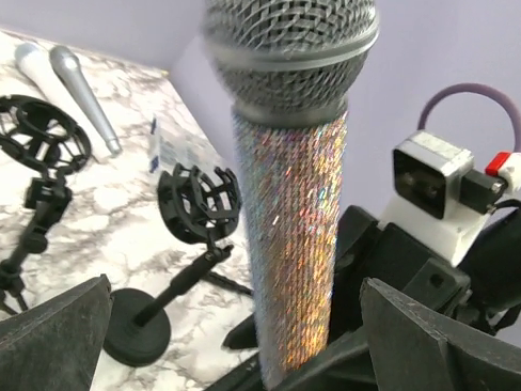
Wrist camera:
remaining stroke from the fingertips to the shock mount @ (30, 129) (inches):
9.0
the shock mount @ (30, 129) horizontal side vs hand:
left
